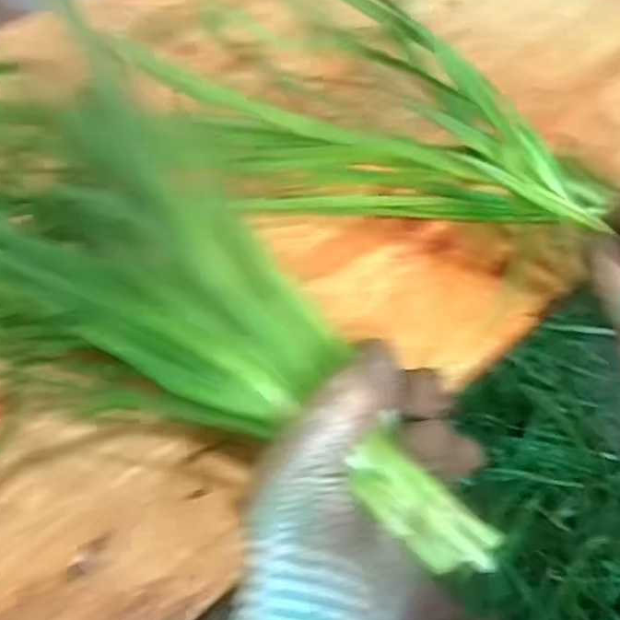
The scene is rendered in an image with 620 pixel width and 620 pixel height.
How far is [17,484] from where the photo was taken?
36.7 centimetres

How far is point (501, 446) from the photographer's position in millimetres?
979

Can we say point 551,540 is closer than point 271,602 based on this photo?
No

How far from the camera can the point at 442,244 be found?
422 millimetres

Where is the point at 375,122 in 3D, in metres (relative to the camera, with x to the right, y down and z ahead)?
(0.050, -0.128, 0.509)

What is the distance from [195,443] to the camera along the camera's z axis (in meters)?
0.37

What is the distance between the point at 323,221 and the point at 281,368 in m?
0.17

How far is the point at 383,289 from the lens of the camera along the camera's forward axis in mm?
406

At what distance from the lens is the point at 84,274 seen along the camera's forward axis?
1.120ft

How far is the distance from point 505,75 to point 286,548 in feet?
1.32

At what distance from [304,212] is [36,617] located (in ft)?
0.85

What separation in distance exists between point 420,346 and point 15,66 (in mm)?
378

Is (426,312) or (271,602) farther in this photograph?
(426,312)

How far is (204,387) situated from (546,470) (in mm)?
765

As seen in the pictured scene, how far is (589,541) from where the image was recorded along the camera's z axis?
2.870 ft

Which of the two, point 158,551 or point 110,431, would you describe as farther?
point 110,431

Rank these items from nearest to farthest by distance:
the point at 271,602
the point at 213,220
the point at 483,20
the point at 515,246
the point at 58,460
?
1. the point at 271,602
2. the point at 213,220
3. the point at 58,460
4. the point at 515,246
5. the point at 483,20

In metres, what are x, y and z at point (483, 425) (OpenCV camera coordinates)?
(0.251, 0.167, 0.970)

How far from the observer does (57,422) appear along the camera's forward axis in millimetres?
385

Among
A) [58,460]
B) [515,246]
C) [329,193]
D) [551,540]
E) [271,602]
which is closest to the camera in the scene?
[271,602]

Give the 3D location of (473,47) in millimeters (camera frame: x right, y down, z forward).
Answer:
(127, -196, 543)

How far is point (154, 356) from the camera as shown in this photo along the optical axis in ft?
1.01
